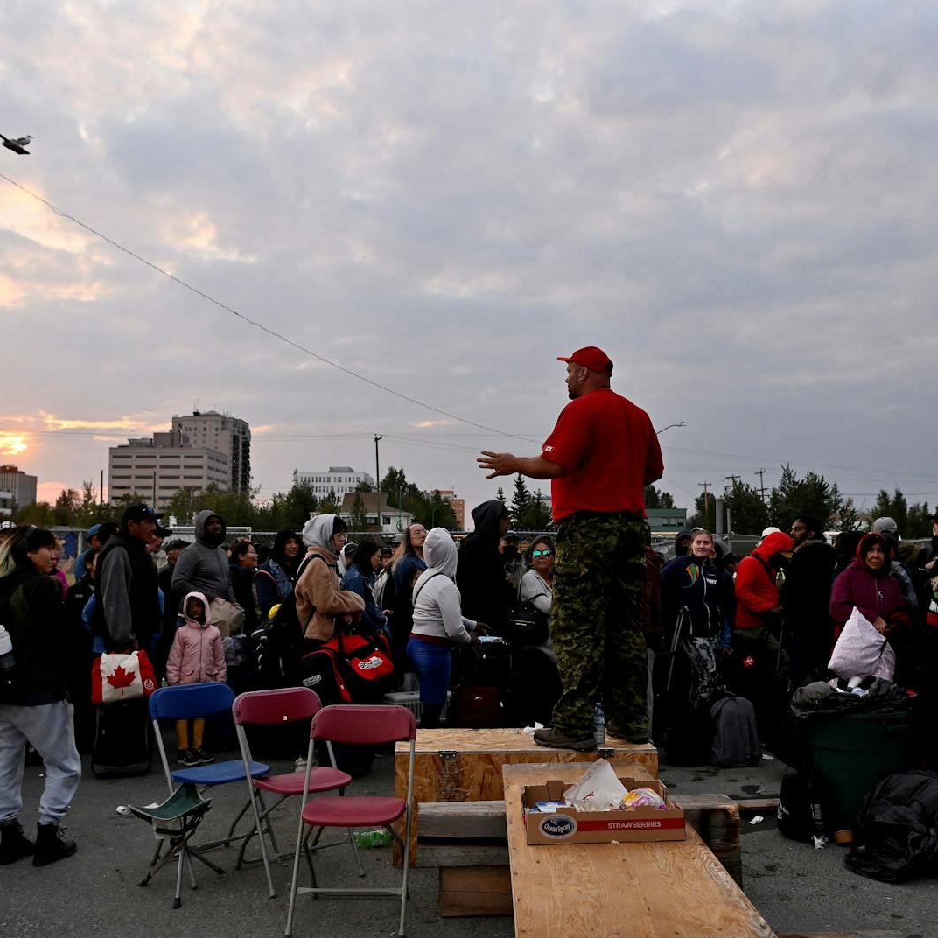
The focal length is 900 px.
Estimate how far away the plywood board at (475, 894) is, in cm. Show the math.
Edge pixels: (437, 891), (512, 891)
Actual size ≈ 36.0 cm
Size in pixels = 512 - 437 = 75 px
Depth = focal length * actual size / size in pixels = 900 * 36.0 / 75 = 432.0 cm
